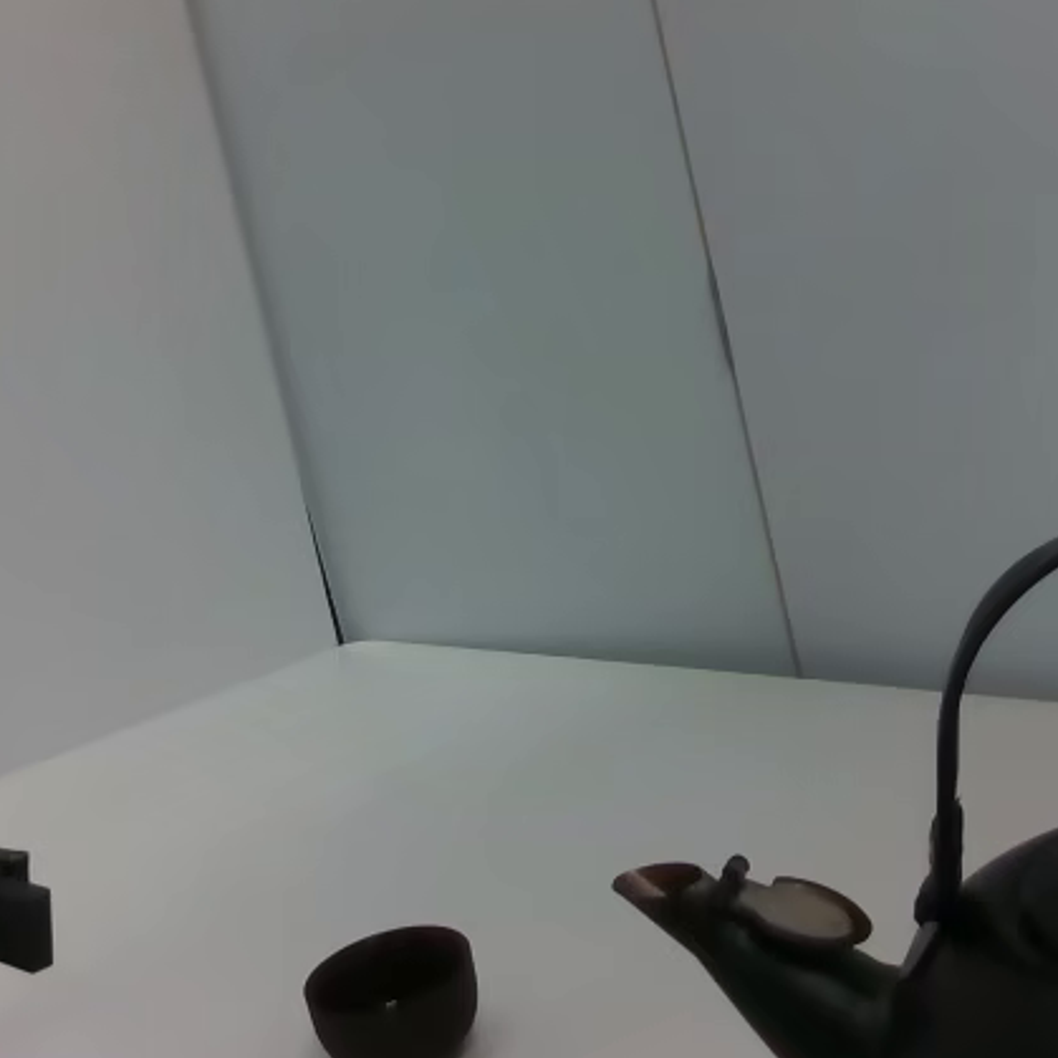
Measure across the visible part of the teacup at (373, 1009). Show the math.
Actual size ≈ 4.8 cm
Edges: (310, 1020), (475, 993)
Size in pixels = √((475 − 310)² + (1020 − 993)²) = 167 px
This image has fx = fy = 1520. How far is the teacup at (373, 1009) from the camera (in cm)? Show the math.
Distance from the camera = focal length × actual size / size in pixels = 1520 × 4.8 / 167 = 43.7 cm
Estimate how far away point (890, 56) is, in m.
0.63
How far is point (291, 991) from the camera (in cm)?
52.6
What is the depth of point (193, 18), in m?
0.99
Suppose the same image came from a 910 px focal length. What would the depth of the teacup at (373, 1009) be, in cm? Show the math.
Distance from the camera = focal length × actual size / size in pixels = 910 × 4.8 / 167 = 26.2 cm
